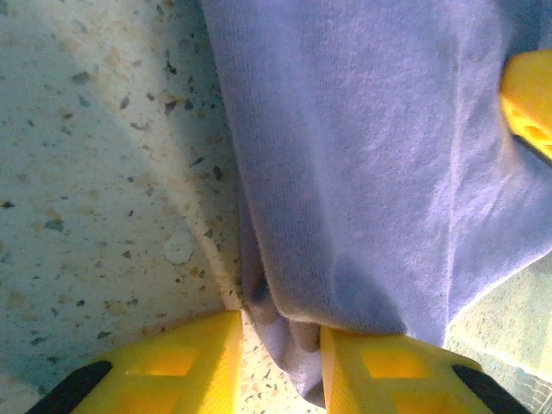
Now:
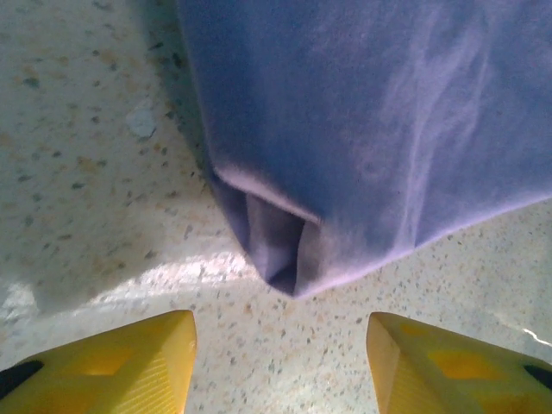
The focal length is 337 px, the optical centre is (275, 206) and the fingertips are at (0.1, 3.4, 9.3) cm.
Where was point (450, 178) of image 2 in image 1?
[470, 256]
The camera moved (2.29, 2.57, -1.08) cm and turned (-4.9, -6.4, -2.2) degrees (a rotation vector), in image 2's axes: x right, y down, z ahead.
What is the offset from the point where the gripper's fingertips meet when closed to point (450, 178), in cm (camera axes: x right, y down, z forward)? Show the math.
Same point in image 1: (470, 256)
Lens distortion: small
With the camera's turn undone = (470, 256) rotated by (4.9, 6.4, 2.2) degrees = (520, 238)
Parallax in x = 520 - 450 = 70 px
Pixels from centre = 520 - 275 = 245 px
Depth = (focal length * move right - pixels from centre * move ahead) / parallax = (337 * 2.29 - 245 * (-1.08)) / 70 = (771.73 - (-264.6)) / 70 = 1036.33 / 70 = 14.8 cm
Right of the camera = (x - centre x) * depth / focal length = (450 - 275) * 14.8 / 337 = 7.7 cm
Down from the camera = (y - centre y) * depth / focal length = (178 - 206) * 14.8 / 337 = -1.2 cm
Offset = (right, down, depth) - fingertips = (7.7, -1.2, 14.8) - (0.1, 3.4, 9.3) = (7.6, -4.6, 5.5) cm
Would closing now pinch that exact spot? no
